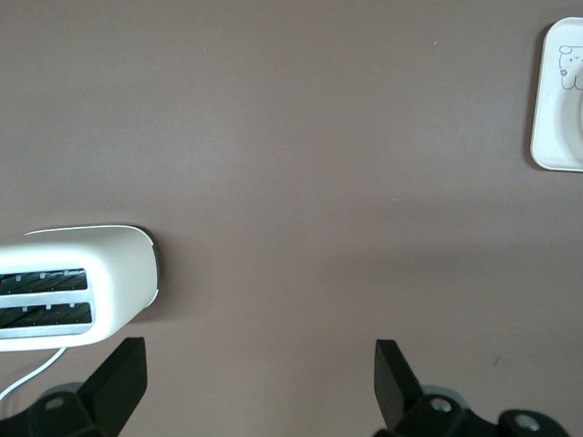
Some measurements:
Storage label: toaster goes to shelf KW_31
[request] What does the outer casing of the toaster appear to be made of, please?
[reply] White plastic, it seems
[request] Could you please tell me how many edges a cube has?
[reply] Twelve edges
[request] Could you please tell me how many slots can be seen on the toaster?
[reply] Two slots
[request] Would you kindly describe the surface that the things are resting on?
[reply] They are resting on a plain, smooth greyish-brown surface.
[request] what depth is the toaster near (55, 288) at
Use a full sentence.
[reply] The range from the camera to the toaster near (55, 288) is 46.9 centimeters.
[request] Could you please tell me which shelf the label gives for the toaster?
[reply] The label gives shelf KW_31 for the toaster.
